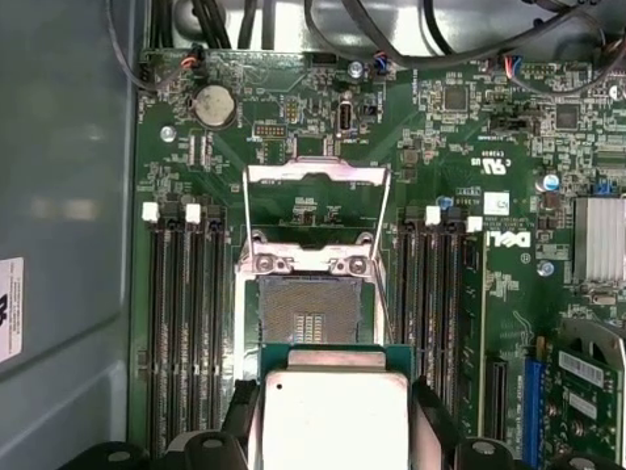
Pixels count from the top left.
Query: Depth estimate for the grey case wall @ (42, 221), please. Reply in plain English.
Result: The grey case wall @ (42, 221) sits 0.170 metres from the camera.
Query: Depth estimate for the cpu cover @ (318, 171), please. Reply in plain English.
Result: The cpu cover @ (318, 171) sits 0.207 metres from the camera.
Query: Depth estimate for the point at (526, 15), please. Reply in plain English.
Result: The point at (526, 15) sits 0.279 metres from the camera.
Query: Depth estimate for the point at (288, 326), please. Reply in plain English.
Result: The point at (288, 326) sits 0.262 metres from the camera.
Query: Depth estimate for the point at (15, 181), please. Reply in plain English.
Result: The point at (15, 181) sits 0.148 metres from the camera.
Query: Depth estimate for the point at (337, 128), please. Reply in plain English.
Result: The point at (337, 128) sits 0.263 metres from the camera.
